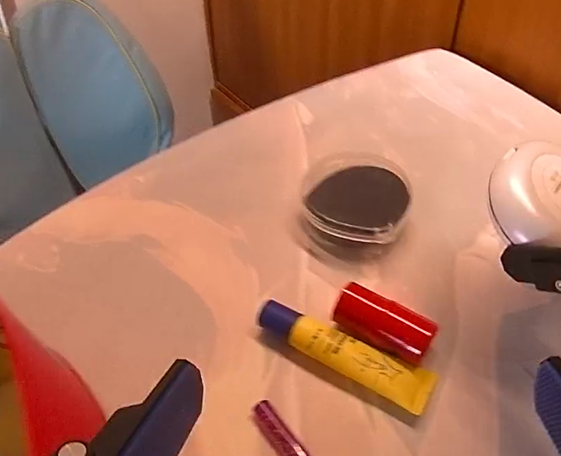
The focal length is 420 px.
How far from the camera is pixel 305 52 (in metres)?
0.732

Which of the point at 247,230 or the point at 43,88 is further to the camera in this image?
the point at 43,88

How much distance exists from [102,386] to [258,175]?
0.612 ft

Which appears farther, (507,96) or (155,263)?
(507,96)

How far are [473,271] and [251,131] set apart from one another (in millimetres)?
214

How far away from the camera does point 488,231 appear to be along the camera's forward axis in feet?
0.870

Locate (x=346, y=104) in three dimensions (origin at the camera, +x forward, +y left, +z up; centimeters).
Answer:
(37.6, -5.8, 11.5)

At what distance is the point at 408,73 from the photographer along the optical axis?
0.413m

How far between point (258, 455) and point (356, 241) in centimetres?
13.3

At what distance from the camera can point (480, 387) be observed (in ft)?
0.639

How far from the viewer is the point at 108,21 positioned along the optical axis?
586 millimetres

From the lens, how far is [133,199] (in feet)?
1.028

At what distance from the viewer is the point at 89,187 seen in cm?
71.2

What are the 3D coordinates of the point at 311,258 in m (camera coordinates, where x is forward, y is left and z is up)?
(0.264, -0.019, -0.019)

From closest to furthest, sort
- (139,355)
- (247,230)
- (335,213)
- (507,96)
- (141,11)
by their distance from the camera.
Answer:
(139,355), (335,213), (247,230), (507,96), (141,11)

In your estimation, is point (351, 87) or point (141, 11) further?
point (141, 11)

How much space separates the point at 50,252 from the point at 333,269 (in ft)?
0.693

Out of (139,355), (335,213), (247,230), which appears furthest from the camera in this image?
(247,230)

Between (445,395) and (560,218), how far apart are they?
0.108 m

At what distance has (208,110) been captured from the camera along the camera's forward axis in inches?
48.19

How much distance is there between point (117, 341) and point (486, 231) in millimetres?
250

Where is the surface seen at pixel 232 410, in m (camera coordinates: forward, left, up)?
(0.203, 0.028, -0.092)

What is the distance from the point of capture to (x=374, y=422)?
0.191 meters
